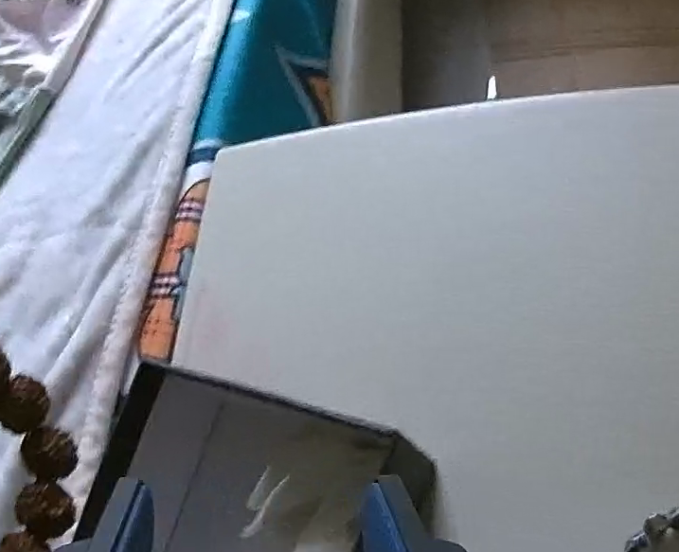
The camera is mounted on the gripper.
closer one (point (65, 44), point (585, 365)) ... point (585, 365)
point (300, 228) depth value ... 28.4 cm
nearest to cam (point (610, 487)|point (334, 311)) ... point (610, 487)
